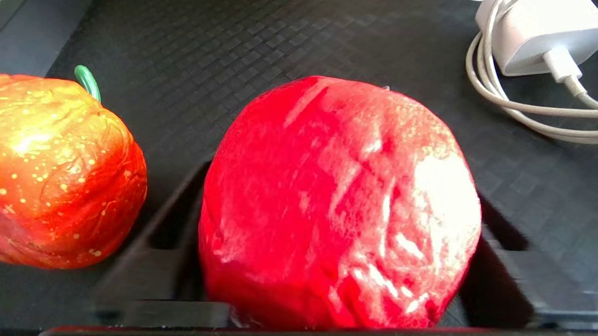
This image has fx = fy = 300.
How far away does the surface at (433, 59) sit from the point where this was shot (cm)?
Looks like 16.7 centimeters.
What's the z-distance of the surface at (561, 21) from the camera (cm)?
Somewhere near 13.2 centimeters.
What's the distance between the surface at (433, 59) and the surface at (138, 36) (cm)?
I'd say 20.5 centimeters.
